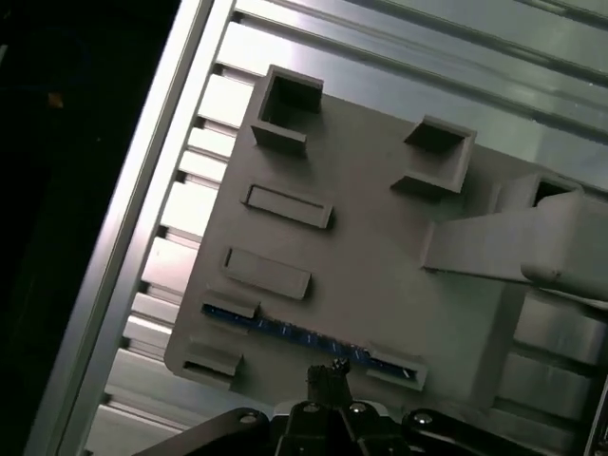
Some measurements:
Q1. The grey holder block at x=361, y=246: less than 0.4 meters from camera?
A1. yes

Q2. whats closer to the camera the spot at x=574, y=277 or the spot at x=241, y=283
A2. The closer one is the spot at x=574, y=277.

Q3. The spot at x=66, y=379 — depth?
A3. 0.249 meters, roughly.

Q4. What's the depth of the spot at x=370, y=398 in this frame?
A4. That's 0.246 meters.

Q5. How far does the camera sit from the spot at x=436, y=137?
A5. That's 0.228 meters.

